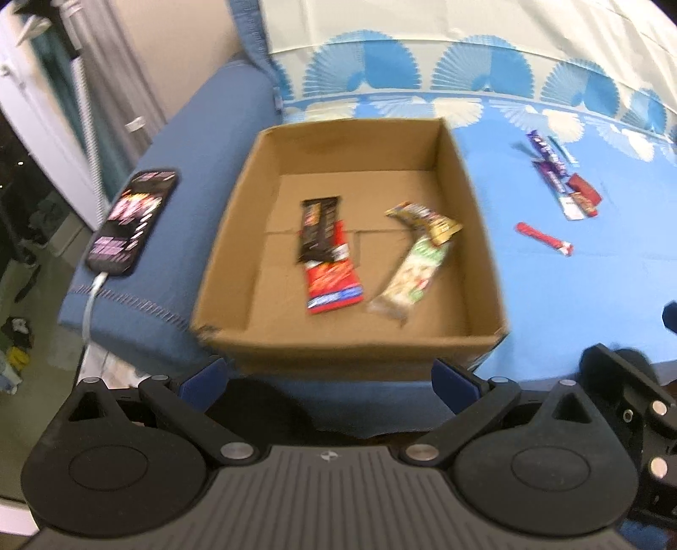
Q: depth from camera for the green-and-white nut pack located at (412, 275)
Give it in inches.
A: 14.0
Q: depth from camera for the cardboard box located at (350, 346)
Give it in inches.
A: 9.9
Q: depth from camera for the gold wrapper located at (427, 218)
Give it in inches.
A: 14.9
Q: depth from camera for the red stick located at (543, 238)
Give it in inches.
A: 16.4
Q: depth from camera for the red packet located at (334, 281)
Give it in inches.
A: 15.4
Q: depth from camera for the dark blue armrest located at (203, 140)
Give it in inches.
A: 16.7
